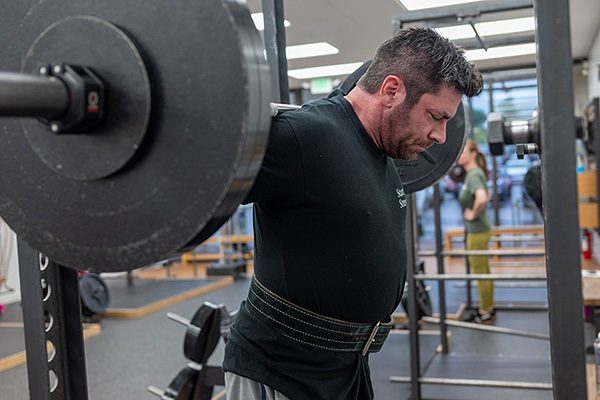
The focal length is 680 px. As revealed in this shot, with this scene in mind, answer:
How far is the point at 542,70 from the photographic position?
819mm

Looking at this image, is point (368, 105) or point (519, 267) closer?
point (368, 105)

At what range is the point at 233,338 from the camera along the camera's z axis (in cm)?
125

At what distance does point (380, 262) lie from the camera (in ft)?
3.82

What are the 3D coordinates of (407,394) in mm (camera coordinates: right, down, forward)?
(580, 1049, 3674)

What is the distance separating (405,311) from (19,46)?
459cm

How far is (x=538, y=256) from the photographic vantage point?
8414 mm

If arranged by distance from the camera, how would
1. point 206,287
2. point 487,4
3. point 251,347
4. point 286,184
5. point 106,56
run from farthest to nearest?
point 206,287
point 487,4
point 251,347
point 286,184
point 106,56

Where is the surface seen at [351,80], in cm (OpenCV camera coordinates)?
(12, -28, 157)

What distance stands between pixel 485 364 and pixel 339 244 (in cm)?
332

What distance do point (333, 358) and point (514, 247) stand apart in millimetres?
8133

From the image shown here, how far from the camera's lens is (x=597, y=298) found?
266 cm

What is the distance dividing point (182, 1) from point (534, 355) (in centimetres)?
428

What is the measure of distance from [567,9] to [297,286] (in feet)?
1.92

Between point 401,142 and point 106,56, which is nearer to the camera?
point 106,56

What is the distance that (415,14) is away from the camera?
9.61ft

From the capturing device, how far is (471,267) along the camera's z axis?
5.45 metres

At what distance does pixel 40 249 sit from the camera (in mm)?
802

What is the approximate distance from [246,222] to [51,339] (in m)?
8.28

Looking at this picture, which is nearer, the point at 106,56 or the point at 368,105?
the point at 106,56

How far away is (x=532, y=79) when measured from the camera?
27.4 ft

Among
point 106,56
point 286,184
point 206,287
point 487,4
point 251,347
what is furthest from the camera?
point 206,287

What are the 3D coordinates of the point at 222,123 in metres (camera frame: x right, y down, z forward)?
(-0.08, -0.08, 0.69)
